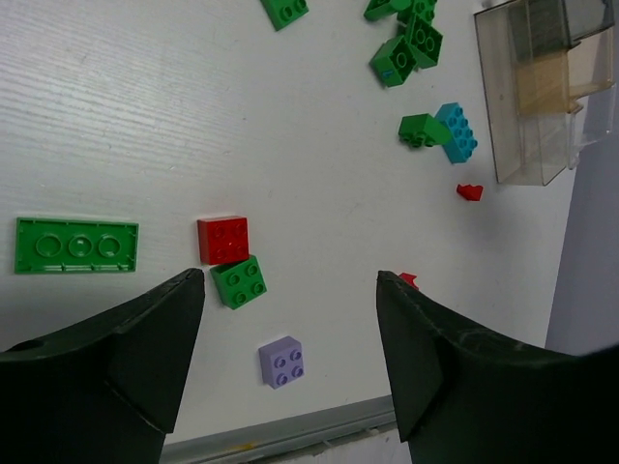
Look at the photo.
- If a cover slid in from the right edge of the image, would the pale purple brick near x=282, y=355 be hidden after or before the small green brick near x=394, y=62?
= after
- Suppose someone mistakenly exchanged the positions of the small green brick near x=394, y=62 and the pale purple brick near x=282, y=355. Would the small green brick near x=394, y=62 end up on the left or right of the pale purple brick near x=282, y=355 from this camera's view?
= left
